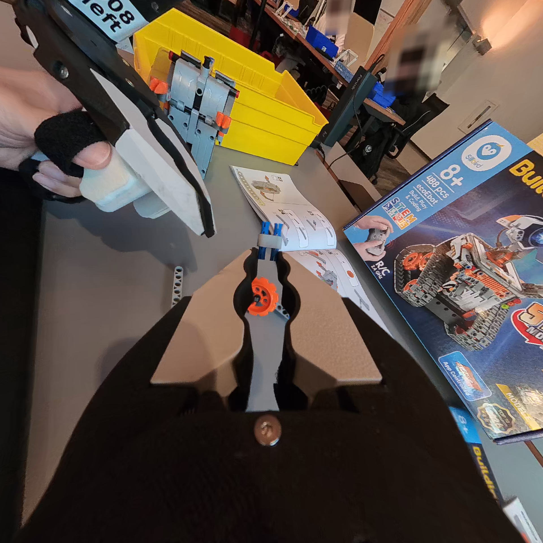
the camera and the spot at [224, 139] less than 60 centimetres apart? (yes/no) Yes.
what is distance of the spot at [204, 328] to the camera About 8.0 centimetres.
Which has the larger depth value, the spot at [176, 193] or the spot at [65, 502]? The spot at [176, 193].
Find the distance between the spot at [512, 153] and the spot at [204, 328]. About 40.1 centimetres.
what depth is the spot at [262, 272] at About 27.7 centimetres.
Give me the depth of the spot at [13, 314]. About 14.0 centimetres.
How far is the spot at [512, 153] from where the picture was taken? About 27.3 centimetres.
